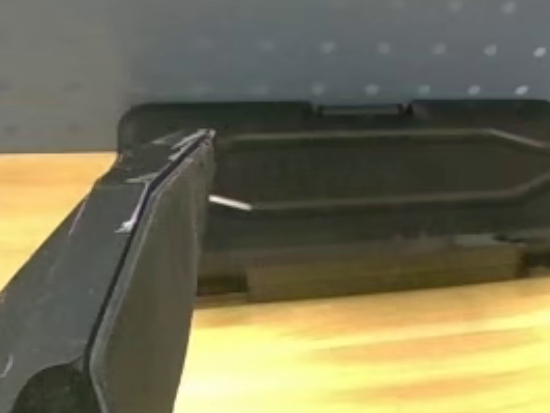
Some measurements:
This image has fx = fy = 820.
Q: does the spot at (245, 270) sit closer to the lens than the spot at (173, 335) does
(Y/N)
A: N
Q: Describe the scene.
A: A dark, scuffed gripper part reaches in from the lower left over a light wood-grain surface. Behind it lies a long black case with a raised outline on its lid. A grey panel with rows of pale dots stands at the back.
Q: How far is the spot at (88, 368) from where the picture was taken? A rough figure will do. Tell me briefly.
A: The spot at (88, 368) sits about 8 cm away.
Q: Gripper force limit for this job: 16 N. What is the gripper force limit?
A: The gripper force limit is 16 N.
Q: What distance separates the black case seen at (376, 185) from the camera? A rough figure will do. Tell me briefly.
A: Around 33 cm.
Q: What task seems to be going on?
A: The gripper seems to be approaching or handling a black case, though the exact task isn't clear.
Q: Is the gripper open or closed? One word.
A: Unclear
